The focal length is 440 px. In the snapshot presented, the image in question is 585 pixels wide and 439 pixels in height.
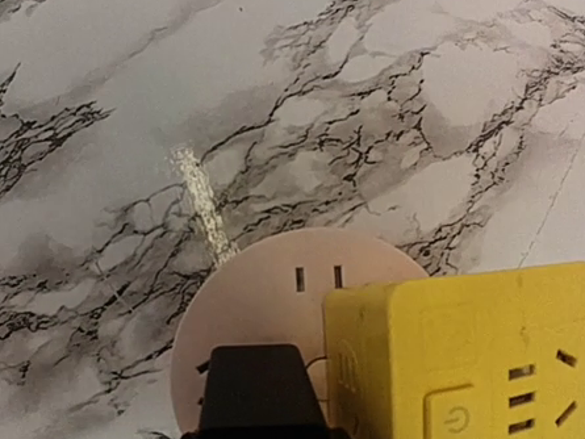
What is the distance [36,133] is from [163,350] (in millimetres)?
109

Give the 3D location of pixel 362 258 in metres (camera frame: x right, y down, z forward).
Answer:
(0.021, 0.012, 0.135)

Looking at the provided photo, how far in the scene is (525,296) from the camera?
8.7cm

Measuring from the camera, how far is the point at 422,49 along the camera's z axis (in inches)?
7.84

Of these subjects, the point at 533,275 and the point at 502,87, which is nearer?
the point at 533,275

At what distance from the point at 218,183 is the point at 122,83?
0.063 metres

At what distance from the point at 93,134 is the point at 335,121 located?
0.103 metres

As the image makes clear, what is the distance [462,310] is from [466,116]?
13.7 centimetres

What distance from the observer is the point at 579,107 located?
0.207 m

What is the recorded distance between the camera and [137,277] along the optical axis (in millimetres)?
164

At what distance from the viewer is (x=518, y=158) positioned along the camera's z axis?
0.638ft

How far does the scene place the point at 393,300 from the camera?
0.274 feet

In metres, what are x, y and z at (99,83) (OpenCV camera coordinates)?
(-0.085, -0.060, 0.177)

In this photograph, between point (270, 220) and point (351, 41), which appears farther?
point (351, 41)

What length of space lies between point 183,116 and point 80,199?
55 mm

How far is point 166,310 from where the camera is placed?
163 millimetres

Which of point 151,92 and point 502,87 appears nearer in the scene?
point 151,92

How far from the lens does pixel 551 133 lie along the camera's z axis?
20.0cm

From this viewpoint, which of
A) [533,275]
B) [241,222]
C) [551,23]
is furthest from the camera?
[551,23]

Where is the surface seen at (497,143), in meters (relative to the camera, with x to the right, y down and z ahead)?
(0.098, -0.036, 0.194)

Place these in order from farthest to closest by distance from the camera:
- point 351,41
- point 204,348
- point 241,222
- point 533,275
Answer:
point 351,41 → point 241,222 → point 204,348 → point 533,275

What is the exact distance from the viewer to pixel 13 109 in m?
0.170

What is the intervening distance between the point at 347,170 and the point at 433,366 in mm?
112
